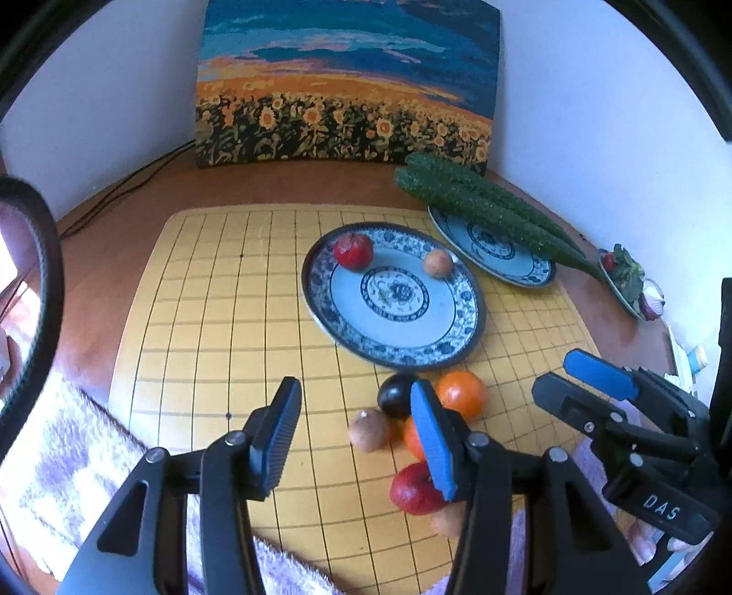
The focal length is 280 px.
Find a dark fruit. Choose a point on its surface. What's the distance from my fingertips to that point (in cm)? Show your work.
Where the fingertips would meet: pixel (353, 385), depth ≈ 13.1 cm
Dark fruit: pixel (395, 393), depth ≈ 14.9 cm
Ahead = object depth − fingertip depth = 14.9 − 13.1 = 1.8 cm
Right of the fingertips ≈ 2.3 cm
Down from the fingertips ≈ 1.0 cm
Straight-line distance = √(ahead² + right² + down²) = √(1.8² + 2.3² + 1.0²) = 3.1 cm
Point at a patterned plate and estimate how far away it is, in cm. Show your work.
Pixel: (397, 316)
Edges: (309, 251), (478, 340)
Span in pixels = √((478 − 309)² + (340 − 251)²) = 191 px
Real span ≈ 14.6 cm
Distance from the camera = focal length × real span ÷ span in pixels = 280 × 14.6 ÷ 191 = 21.4 cm
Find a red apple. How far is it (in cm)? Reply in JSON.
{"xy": [412, 492], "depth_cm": 11.4}
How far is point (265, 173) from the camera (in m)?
0.320
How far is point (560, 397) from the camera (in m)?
0.102
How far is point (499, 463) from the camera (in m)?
0.061
